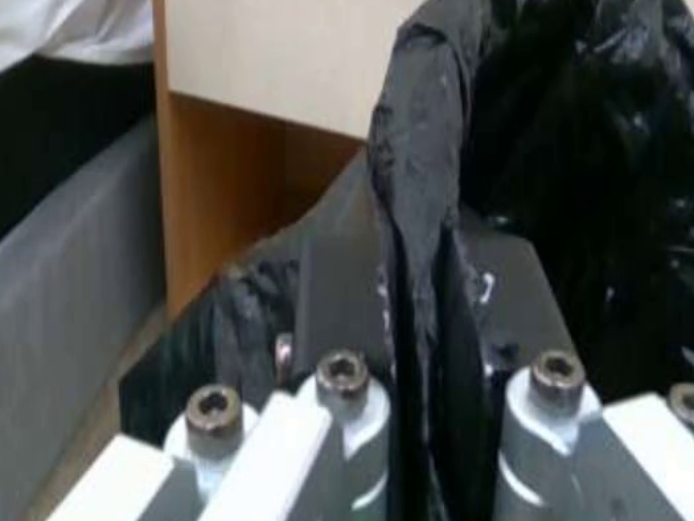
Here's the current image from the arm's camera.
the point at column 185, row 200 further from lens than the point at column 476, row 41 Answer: yes
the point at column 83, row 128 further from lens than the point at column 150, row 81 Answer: no
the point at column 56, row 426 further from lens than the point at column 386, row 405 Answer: yes
